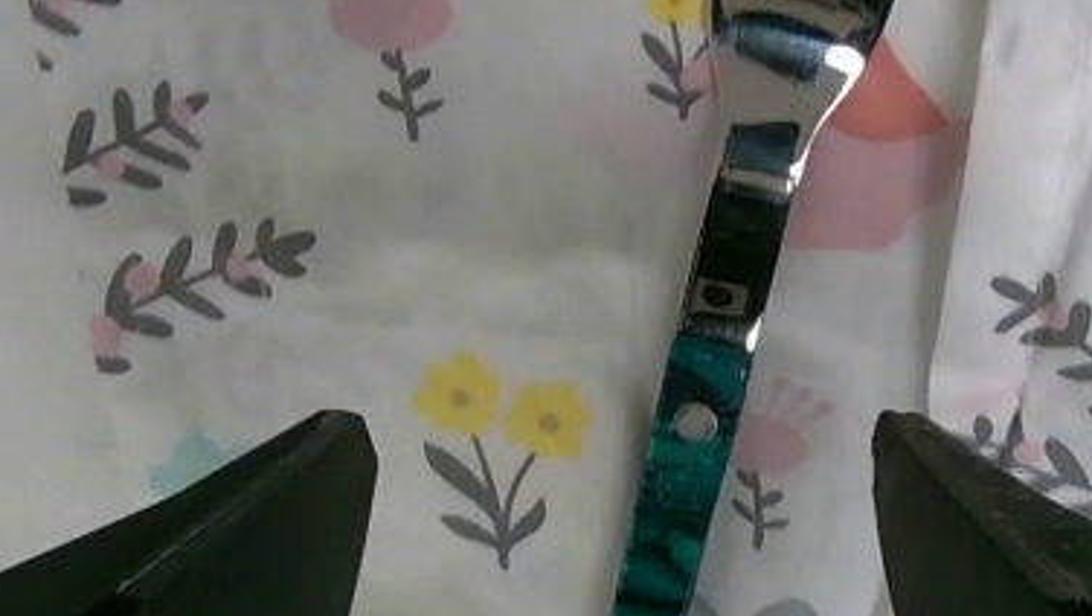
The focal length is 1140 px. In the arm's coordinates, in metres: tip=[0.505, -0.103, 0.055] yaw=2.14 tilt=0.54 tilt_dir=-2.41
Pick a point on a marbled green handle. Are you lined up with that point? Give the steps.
Marbled green handle: at (669, 533)
Spot straight below the gripper: (633, 368)
Error right in the image ≈ 0.006 m
Error up in the image ≈ -0.024 m
Image right, in the arm's axes = (cos(yaw), sin(yaw)) = (cos(2.14), sin(2.14)) = (-0.539, 0.842)
Image up, in the arm's axes = (-sin(yaw), cos(yaw)) = (-0.842, -0.539)
Move = error right × image right + error up × image up = 0.006 × (-0.539, 0.842) + (-0.024) × (-0.842, -0.539) = (0.017, 0.018) m
New position = tip + move = (0.505, -0.103) + (0.017, 0.018) = (0.522, -0.085) m
Length of the move = √(0.017² + 0.018²) = 0.025 m
Lined up (within 0.02 m)? 0.025 ≥ 0.02, so no
